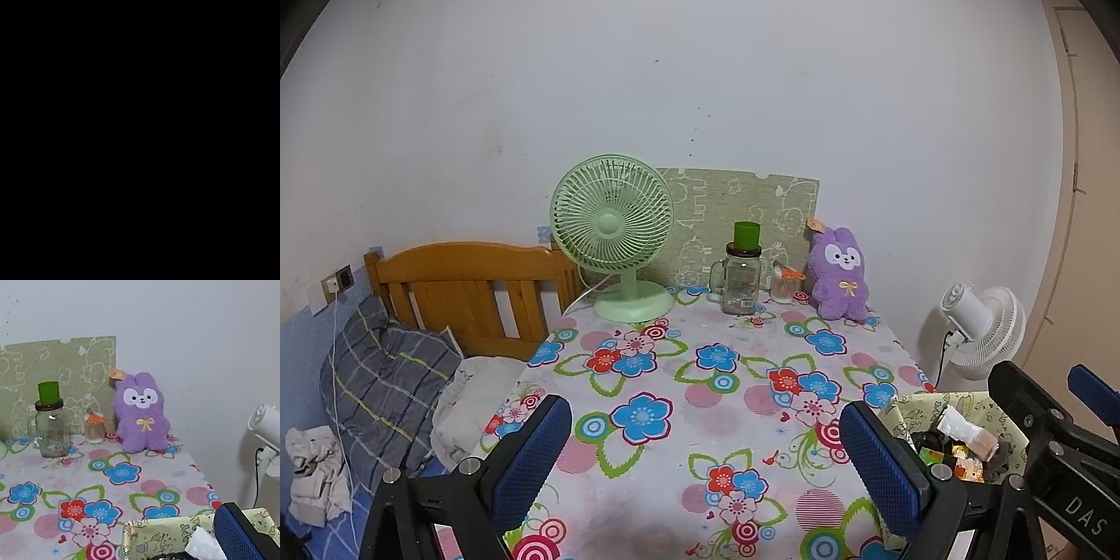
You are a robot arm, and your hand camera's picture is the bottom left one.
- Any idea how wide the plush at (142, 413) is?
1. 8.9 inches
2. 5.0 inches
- 2
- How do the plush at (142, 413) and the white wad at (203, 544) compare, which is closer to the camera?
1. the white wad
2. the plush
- 1
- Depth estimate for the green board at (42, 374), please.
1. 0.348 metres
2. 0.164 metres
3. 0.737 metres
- 3
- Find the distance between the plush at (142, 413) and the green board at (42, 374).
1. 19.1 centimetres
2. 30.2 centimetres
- 2
